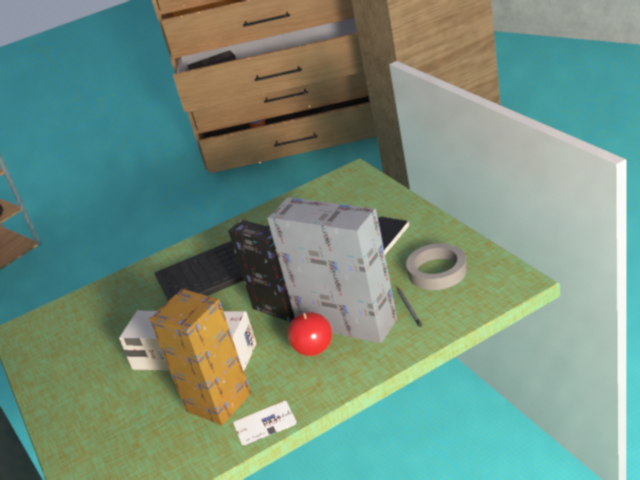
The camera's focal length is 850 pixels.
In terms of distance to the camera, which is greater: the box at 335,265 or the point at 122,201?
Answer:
the point at 122,201
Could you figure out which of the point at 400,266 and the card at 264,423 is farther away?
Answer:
the point at 400,266
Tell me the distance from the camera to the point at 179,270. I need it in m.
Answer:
about 1.63m
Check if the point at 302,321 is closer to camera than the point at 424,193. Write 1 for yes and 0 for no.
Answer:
1
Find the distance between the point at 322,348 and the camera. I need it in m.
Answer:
about 1.35m
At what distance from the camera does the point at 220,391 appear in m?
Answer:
about 1.26m
